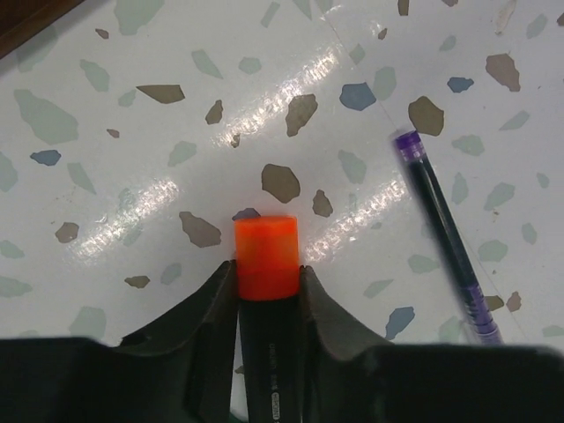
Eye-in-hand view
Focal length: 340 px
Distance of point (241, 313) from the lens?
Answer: about 13.9 centimetres
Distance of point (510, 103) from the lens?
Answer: about 15.5 centimetres
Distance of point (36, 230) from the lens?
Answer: about 14.3 centimetres
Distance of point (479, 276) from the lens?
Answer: about 16.7 centimetres
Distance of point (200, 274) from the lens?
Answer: about 15.3 centimetres
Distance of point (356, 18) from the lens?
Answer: about 14.2 centimetres
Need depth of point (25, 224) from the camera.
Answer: about 14.2 centimetres
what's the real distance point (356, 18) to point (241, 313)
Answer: about 13.1 centimetres
